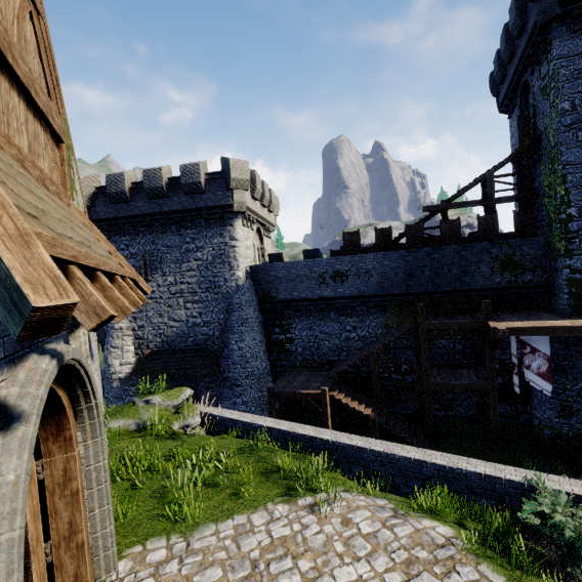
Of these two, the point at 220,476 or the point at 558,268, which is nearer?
the point at 220,476

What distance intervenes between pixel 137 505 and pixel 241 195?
17326 mm

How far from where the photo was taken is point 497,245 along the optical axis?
1787cm

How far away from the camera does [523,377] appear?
1840 cm

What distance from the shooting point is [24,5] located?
438 centimetres

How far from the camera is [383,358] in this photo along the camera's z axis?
20.9 m

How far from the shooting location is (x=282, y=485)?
7.36 m

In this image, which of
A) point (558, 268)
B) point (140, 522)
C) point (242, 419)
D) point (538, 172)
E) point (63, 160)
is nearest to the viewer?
point (63, 160)

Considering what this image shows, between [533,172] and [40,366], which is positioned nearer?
[40,366]

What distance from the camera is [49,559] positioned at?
494 cm

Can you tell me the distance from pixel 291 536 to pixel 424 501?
285 centimetres

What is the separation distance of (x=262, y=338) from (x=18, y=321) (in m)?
21.3

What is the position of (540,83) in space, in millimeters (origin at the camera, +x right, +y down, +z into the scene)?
(13229, -11013, 16597)

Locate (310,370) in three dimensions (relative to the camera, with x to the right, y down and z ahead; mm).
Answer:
(1301, 4960, 20781)

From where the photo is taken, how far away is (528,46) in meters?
16.8

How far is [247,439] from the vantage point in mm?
10975

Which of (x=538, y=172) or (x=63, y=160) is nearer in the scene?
(x=63, y=160)

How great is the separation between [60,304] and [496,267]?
68.5 ft

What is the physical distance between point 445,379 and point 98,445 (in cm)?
1636

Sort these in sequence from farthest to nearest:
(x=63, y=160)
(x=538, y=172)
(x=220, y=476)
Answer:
(x=538, y=172), (x=220, y=476), (x=63, y=160)

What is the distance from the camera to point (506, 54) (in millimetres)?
19344

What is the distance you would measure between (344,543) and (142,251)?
69.3 feet

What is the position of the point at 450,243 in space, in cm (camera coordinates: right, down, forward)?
(971, -293, 1951)
